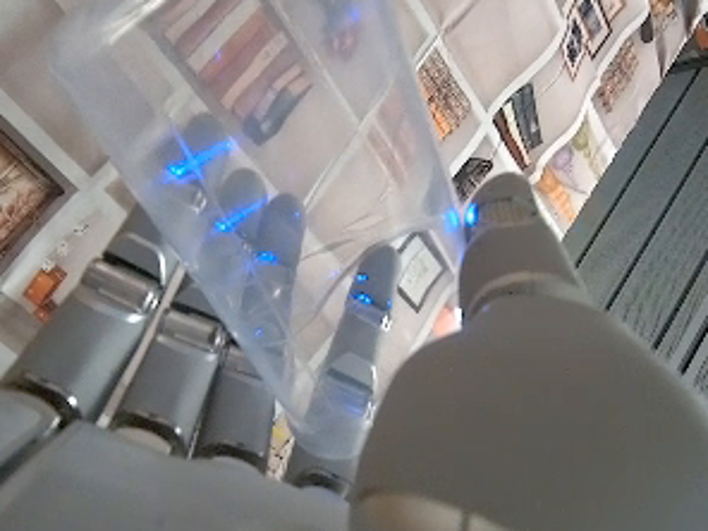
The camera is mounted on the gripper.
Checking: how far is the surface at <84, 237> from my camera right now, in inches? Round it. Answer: 24
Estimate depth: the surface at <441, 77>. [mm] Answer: 848
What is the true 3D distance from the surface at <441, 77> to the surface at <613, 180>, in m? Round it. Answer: 1.52
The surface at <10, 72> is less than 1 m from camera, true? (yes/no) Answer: yes
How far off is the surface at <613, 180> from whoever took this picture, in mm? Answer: 2108
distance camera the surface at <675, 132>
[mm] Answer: 2074
